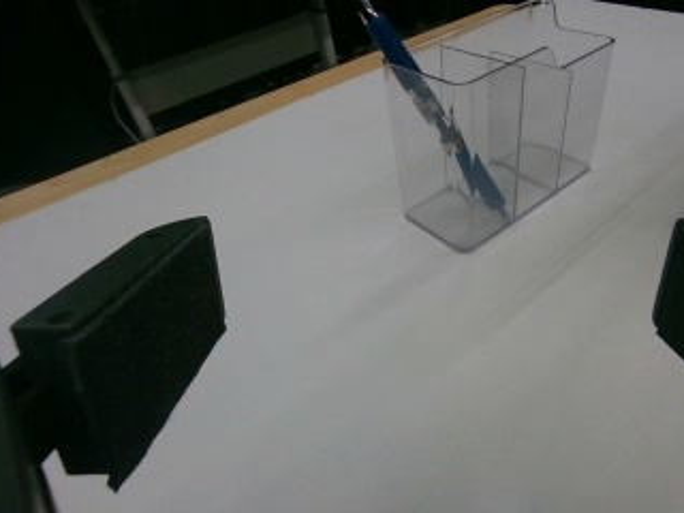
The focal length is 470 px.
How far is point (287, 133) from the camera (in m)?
0.421
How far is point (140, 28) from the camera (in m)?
1.757
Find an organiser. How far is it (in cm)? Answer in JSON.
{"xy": [511, 73], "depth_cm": 22.1}
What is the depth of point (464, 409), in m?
0.204
